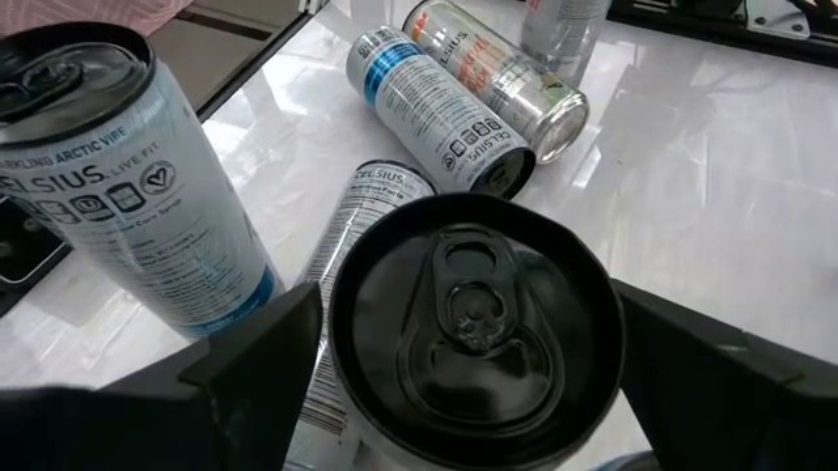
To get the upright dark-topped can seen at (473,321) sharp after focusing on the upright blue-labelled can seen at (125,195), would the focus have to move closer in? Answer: yes
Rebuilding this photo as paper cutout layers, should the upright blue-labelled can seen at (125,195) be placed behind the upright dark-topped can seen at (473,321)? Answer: yes
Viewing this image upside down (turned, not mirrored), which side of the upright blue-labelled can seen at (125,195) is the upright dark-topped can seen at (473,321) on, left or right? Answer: left
